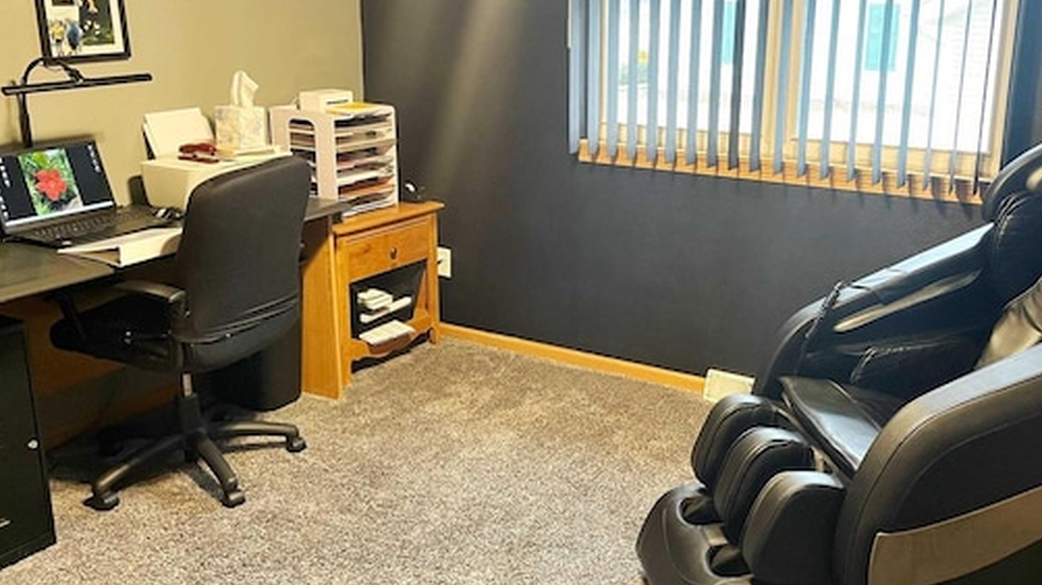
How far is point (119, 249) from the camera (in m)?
2.65
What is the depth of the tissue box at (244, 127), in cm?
333.2
